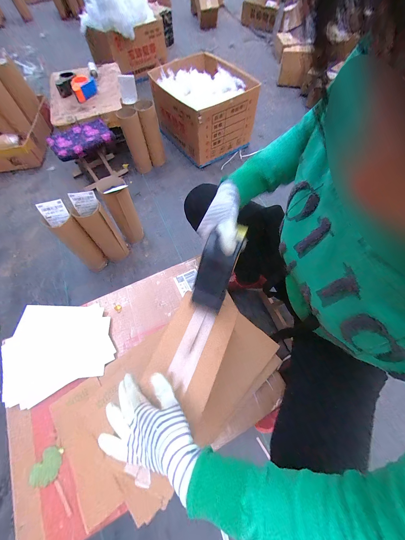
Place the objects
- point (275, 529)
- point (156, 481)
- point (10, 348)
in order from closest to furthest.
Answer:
1. point (275, 529)
2. point (156, 481)
3. point (10, 348)

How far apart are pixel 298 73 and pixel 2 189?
221.8 cm

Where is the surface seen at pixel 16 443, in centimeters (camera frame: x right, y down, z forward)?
(-39.1, 36.4, 42.7)

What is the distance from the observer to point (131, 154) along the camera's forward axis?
122.2cm

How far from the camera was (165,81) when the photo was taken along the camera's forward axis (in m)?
1.229

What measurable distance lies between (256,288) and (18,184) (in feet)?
4.397

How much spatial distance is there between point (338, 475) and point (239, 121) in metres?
1.380

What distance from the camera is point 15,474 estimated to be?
16.00 inches

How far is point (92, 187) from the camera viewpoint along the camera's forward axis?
1068 mm

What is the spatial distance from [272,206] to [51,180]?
1.236 meters

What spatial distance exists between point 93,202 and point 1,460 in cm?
82.8

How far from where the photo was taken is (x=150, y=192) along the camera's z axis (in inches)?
43.13

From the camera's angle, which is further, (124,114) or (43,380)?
(124,114)

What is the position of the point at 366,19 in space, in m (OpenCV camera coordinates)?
(1.257, -1.920, 1.540)

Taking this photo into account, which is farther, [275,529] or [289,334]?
[289,334]

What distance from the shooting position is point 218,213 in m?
0.348

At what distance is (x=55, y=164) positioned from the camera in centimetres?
114.9

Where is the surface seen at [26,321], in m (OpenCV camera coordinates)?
(-0.459, 0.134, 0.528)

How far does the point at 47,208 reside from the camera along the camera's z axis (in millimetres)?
636

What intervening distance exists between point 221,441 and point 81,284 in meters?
0.738

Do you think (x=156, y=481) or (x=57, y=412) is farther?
(x=57, y=412)

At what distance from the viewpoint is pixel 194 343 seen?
382 mm

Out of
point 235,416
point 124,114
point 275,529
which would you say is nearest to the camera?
point 275,529
